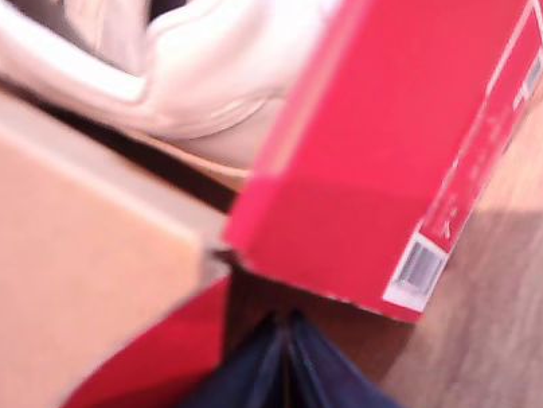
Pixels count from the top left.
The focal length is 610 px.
<question>How far into the scene is the spot at x=356, y=125, counting from the camera? A rough figure will do.</question>
<answer>Looks like 109 millimetres.</answer>
<question>What is the distance between the camera and the spot at x=59, y=66? A rough figure will do.</question>
<answer>188 millimetres from the camera.</answer>
<question>Would you say the spot at x=206, y=35 lies more than 60 millimetres from where the camera is? (Y/N)</question>
<answer>Y</answer>
<question>What depth would a depth sensor at the camera report for the spot at x=308, y=163? A rough figure will do.</question>
<answer>Approximately 101 millimetres.</answer>
